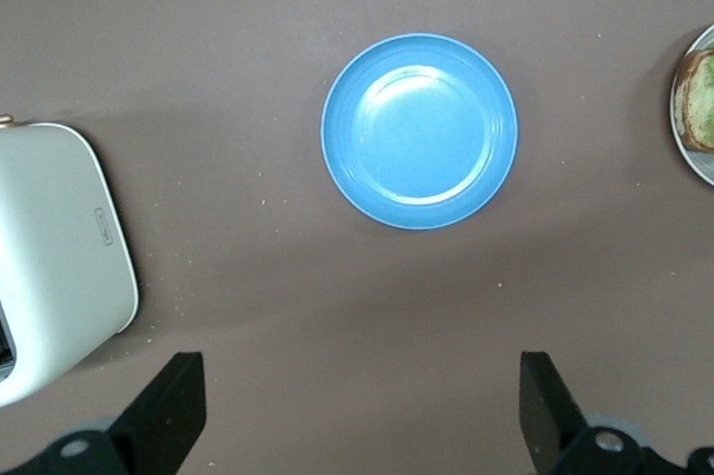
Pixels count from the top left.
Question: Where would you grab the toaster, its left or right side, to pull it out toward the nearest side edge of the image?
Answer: left

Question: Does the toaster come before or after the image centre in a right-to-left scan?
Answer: after

